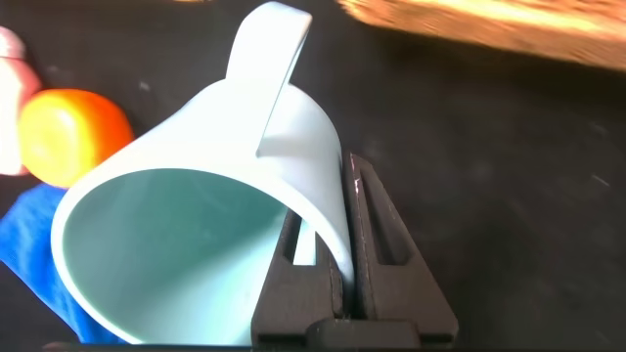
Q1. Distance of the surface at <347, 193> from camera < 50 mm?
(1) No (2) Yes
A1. 1

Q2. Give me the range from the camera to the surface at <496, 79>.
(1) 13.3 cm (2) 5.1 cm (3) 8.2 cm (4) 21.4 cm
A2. 4

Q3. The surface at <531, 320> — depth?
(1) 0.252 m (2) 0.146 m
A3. 1

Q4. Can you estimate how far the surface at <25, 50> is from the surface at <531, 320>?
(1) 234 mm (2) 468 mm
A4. 2

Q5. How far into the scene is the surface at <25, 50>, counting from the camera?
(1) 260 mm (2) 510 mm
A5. 1

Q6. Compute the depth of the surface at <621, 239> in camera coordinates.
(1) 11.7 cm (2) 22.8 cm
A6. 2

